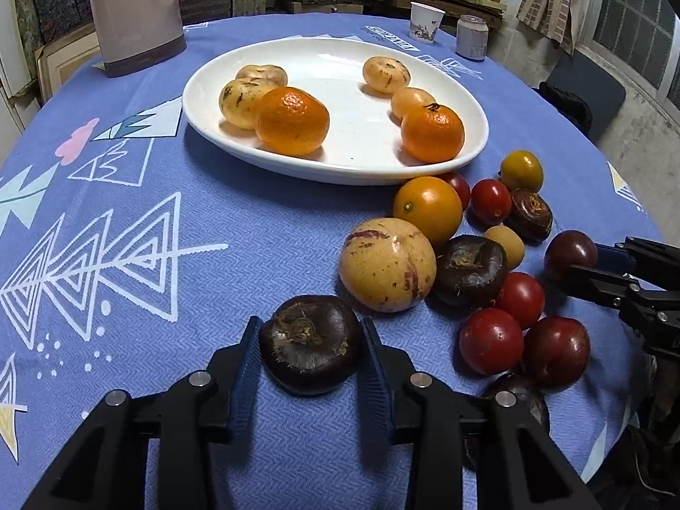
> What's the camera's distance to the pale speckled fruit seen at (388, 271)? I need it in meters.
0.114 meters
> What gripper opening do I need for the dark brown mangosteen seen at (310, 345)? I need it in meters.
0.040 meters
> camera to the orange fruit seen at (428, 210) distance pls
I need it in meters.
0.133 meters
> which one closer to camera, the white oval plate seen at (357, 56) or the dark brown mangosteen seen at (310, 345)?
The dark brown mangosteen
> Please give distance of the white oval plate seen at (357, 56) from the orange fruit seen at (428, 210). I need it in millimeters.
255 millimeters
